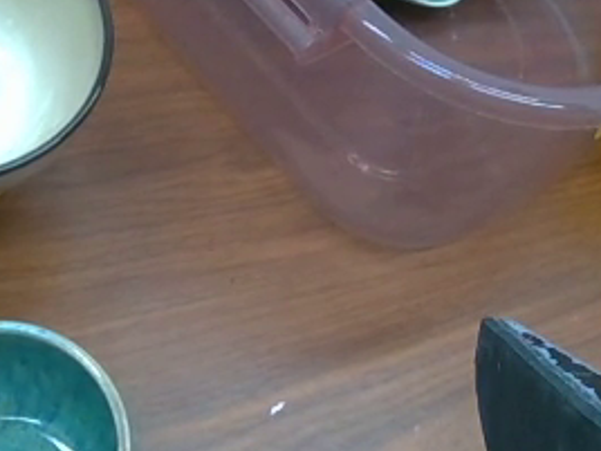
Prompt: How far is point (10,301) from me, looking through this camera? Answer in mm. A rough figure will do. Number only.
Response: 400

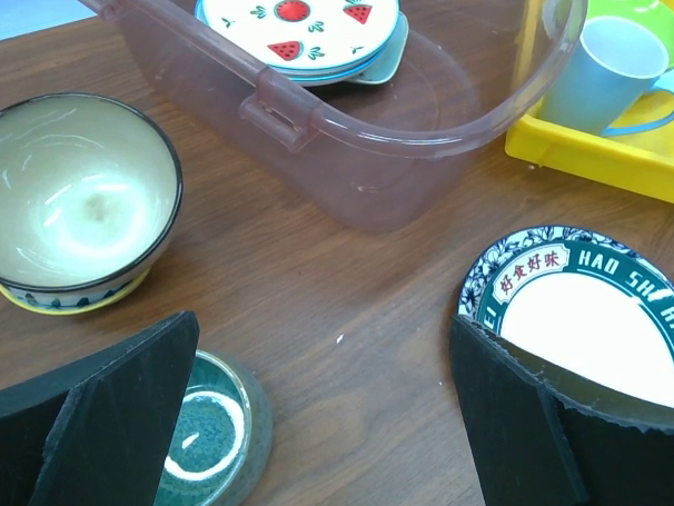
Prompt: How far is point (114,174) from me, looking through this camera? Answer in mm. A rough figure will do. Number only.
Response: 309

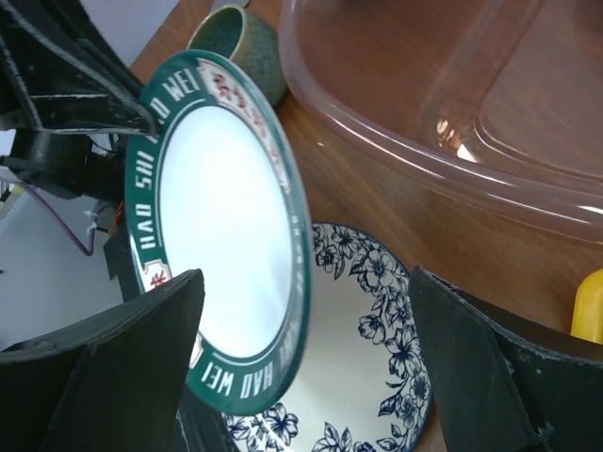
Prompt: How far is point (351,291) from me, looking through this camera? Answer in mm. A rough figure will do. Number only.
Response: 309

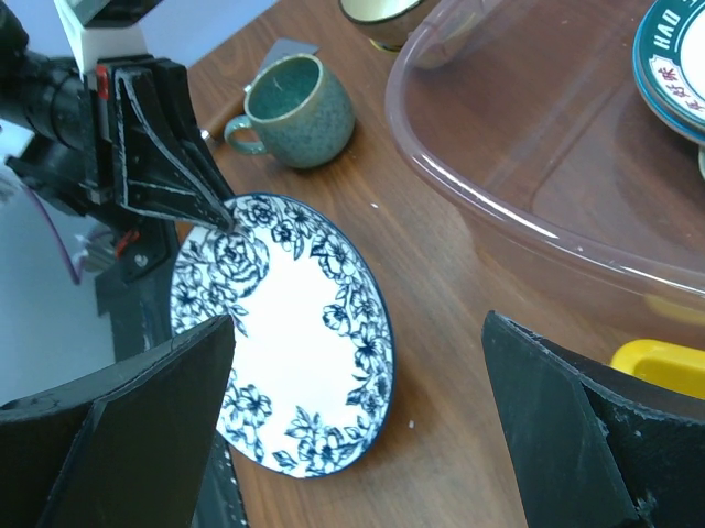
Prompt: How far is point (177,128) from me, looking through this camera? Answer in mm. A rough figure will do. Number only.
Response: 315

